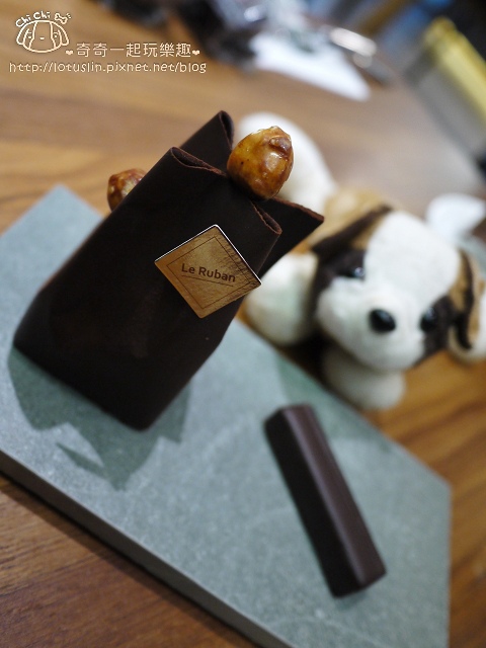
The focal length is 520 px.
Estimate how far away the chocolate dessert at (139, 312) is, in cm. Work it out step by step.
Endpoints: (229, 115), (22, 354)
Physical size ≈ 9.9 cm
Apparent size = sqrt((229 - 22)^2 + (354 - 115)^2) = 316 px
Depth = focal length * physical size / apparent size = 520 * 9.9 / 316 = 16.3 cm
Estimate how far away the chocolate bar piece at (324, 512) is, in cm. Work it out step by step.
Endpoints: (284, 407), (362, 590)
Physical size ≈ 7.8 cm
Apparent size = sqrt((362 - 284)^2 + (590 - 407)^2) = 199 px
Depth = focal length * physical size / apparent size = 520 * 7.8 / 199 = 20.4 cm
